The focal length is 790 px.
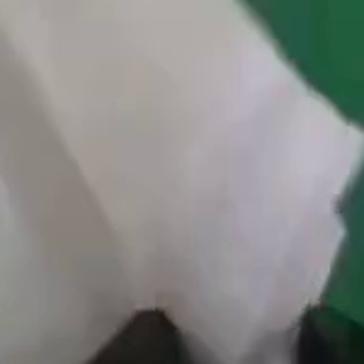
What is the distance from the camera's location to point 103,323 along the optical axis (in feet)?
0.539

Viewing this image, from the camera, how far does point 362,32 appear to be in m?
0.183

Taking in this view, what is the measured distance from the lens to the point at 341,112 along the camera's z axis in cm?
18.7

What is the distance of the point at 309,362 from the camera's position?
3.94 inches
